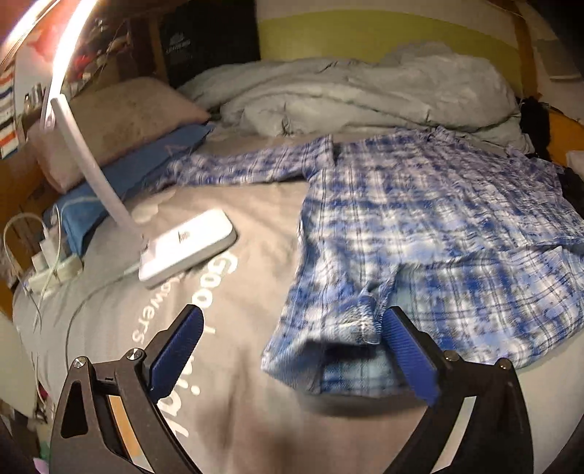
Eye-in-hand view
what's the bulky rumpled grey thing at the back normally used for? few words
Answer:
keeping warm in bed
How much is the distance from the pillow located at (x=120, y=124) to the bed located at (x=234, y=419)? Answer in cm. Leave out the unit.
Answer:
72.9
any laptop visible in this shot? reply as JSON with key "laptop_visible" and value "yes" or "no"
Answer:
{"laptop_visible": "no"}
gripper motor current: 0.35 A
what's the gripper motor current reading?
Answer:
The gripper motor current is 0.35 A.
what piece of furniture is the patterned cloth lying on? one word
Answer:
bed
quick q: the pillow located at (x=120, y=124) under 100 cm from the cam?
Answer:
yes
